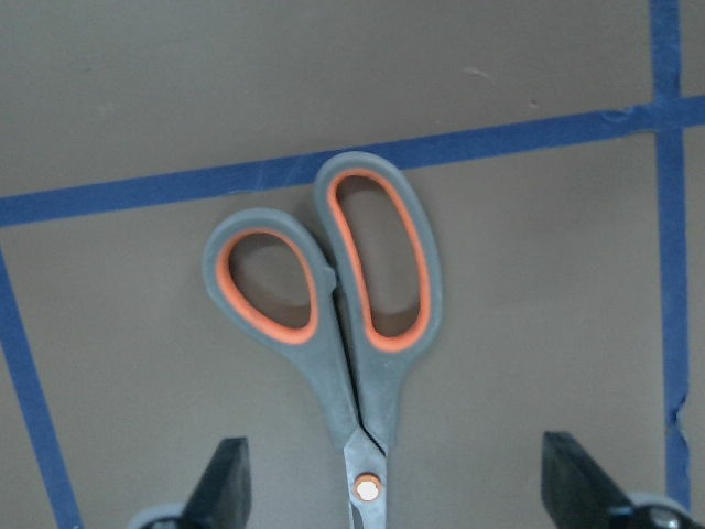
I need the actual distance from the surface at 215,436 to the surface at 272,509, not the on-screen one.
Roughly 3.7 centimeters
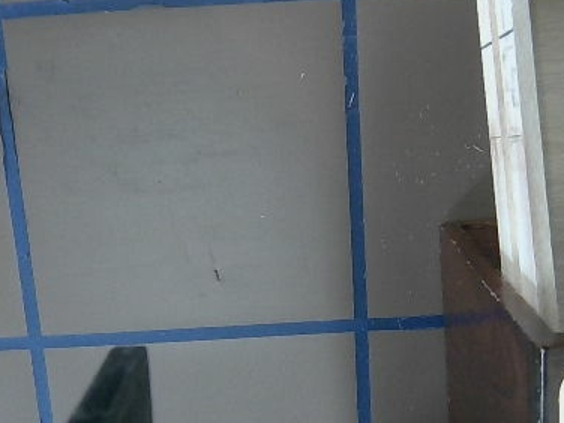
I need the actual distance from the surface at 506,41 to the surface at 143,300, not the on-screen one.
Roughly 31.0 centimeters
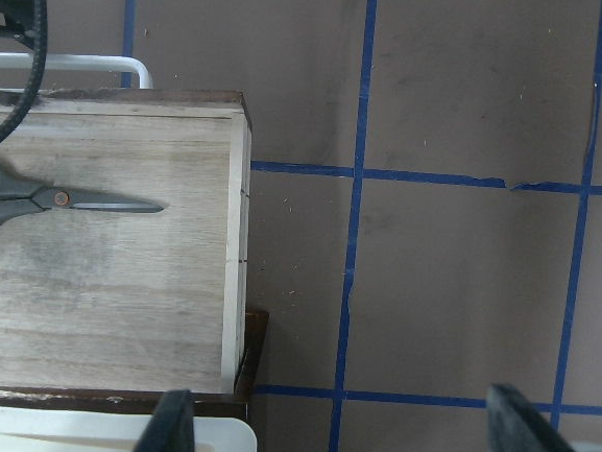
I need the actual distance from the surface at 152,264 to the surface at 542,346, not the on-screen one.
Roughly 40.9 centimeters
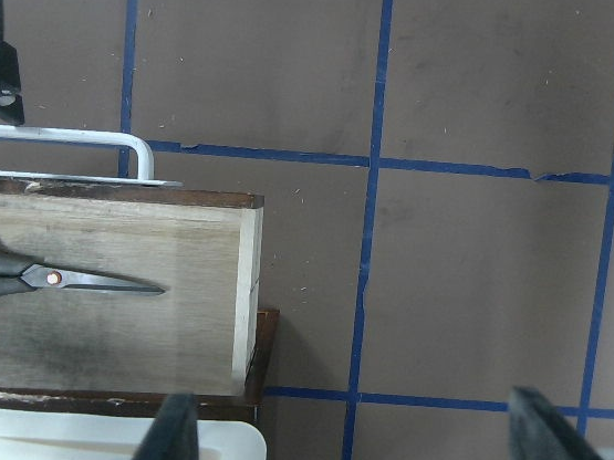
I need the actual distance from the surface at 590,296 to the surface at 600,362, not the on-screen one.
Roughly 6.9 centimeters
